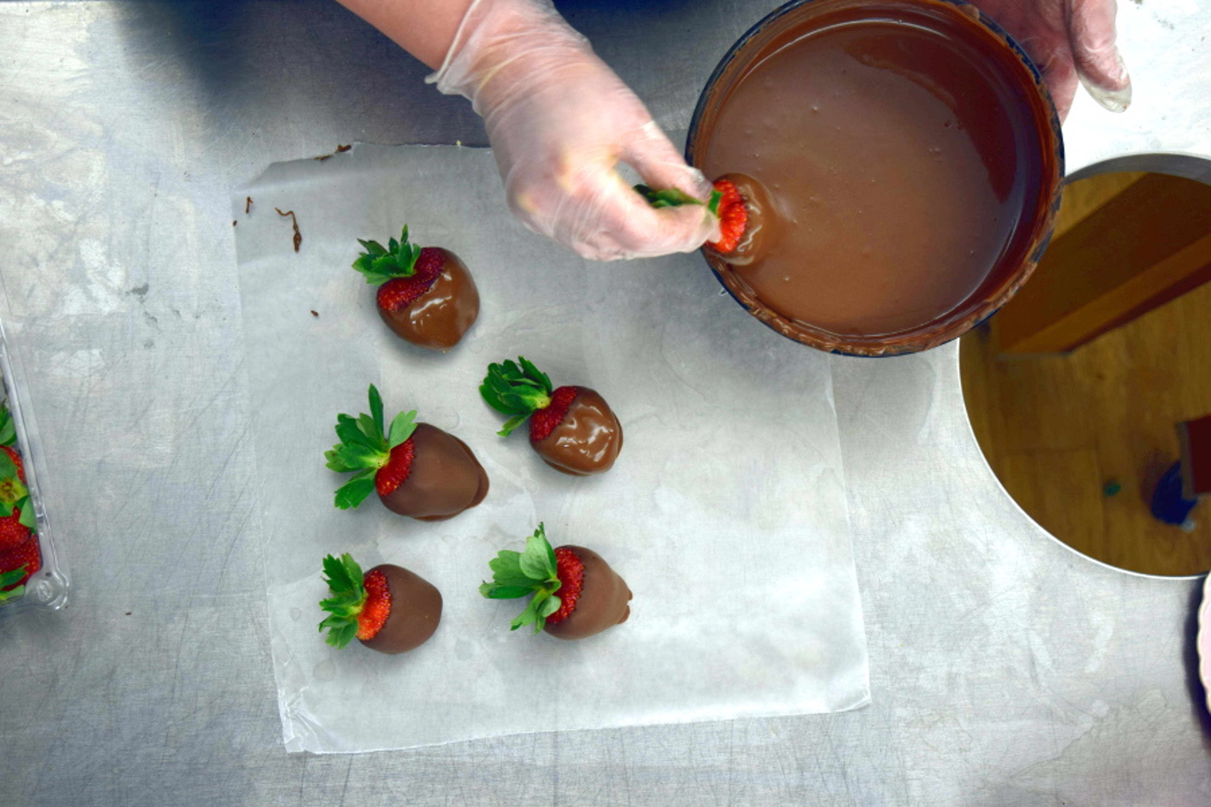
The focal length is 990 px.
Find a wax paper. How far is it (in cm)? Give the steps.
Location: (654, 514)
Edge pixels: (237, 253), (867, 698)
Apparent span = sqrt((867 - 237)^2 + (698 - 253)^2) = 771 px
Real span: about 39.3 cm
Distance = focal length * real span / apparent span = 990 * 39.3 / 771 = 50.5 cm
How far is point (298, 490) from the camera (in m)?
0.504
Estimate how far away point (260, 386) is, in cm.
50.7
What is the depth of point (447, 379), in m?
0.506
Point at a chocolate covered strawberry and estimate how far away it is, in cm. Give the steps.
Location: (405, 465)
Edge pixels: (337, 436), (487, 494)
Apparent span = sqrt((487 - 337)^2 + (494 - 436)^2) = 161 px
Real span: about 7.7 cm
Distance = focal length * real span / apparent span = 990 * 7.7 / 161 = 47.3 cm
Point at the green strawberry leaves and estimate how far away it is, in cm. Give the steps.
Location: (363, 449)
Edge pixels: (334, 500), (414, 413)
Apparent span = sqrt((414 - 334)^2 + (500 - 413)^2) = 118 px
Real span: about 5.7 cm
Distance = focal length * real span / apparent span = 990 * 5.7 / 118 = 47.8 cm
